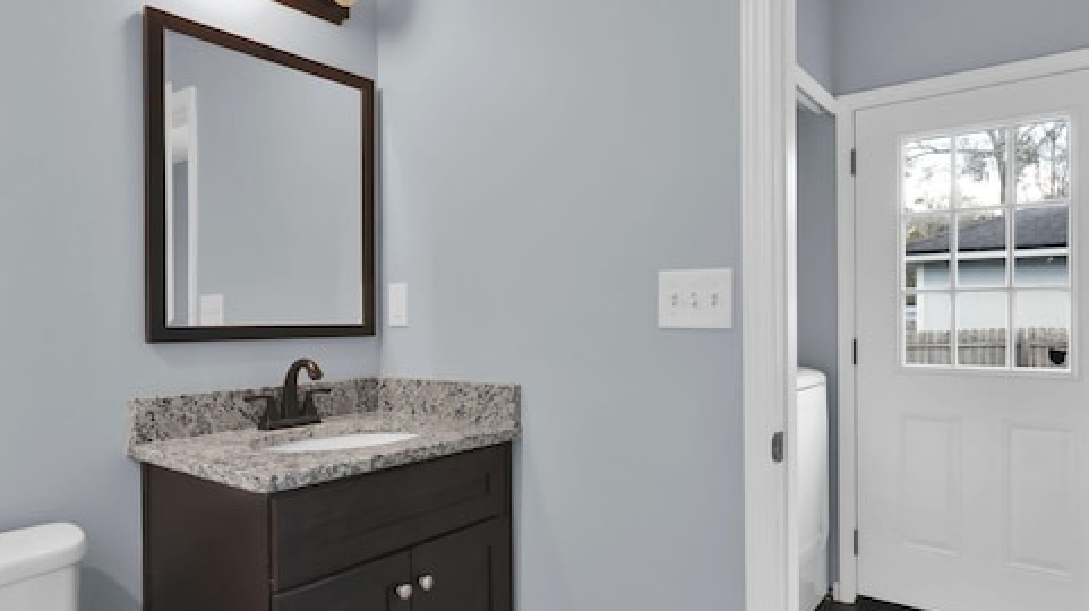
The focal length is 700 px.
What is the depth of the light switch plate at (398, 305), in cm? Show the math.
Edges: (397, 281), (397, 328)
Real size ~ 13.0 cm
Size in pixels = 328 - 281 = 47 px
Depth = focal length * real size / size in pixels = 700 * 13.0 / 47 = 193.6 cm
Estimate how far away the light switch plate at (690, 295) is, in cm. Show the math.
Edges: (657, 298), (732, 298)
Real size ~ 15.6 cm
Size in pixels = 732 - 657 = 75 px
Depth = focal length * real size / size in pixels = 700 * 15.6 / 75 = 145.6 cm
